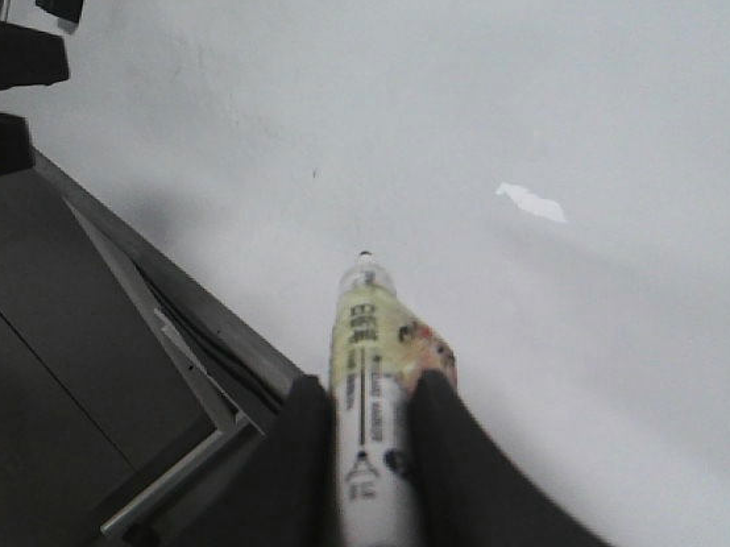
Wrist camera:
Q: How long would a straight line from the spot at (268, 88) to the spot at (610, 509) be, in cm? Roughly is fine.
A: About 29 cm.
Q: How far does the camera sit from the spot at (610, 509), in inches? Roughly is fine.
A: About 9 in from the camera.
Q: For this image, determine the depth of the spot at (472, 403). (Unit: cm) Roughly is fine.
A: 28 cm or so.
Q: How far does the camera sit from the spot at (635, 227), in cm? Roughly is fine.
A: Approximately 23 cm.
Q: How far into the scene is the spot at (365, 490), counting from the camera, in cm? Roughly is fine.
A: That's 9 cm.
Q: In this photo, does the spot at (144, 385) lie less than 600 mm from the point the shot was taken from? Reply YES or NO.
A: NO.
